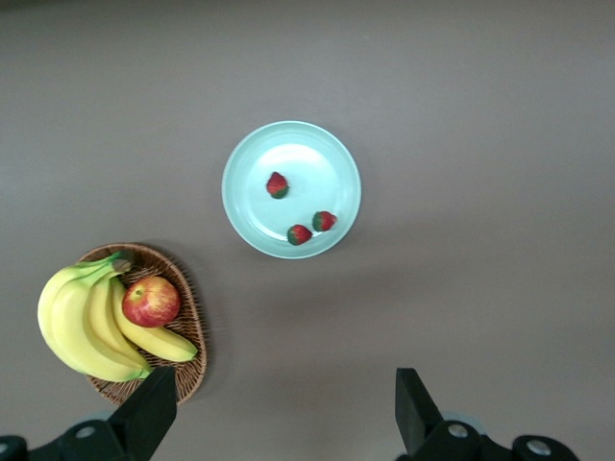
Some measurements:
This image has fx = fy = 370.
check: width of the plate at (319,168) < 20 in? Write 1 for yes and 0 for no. 1
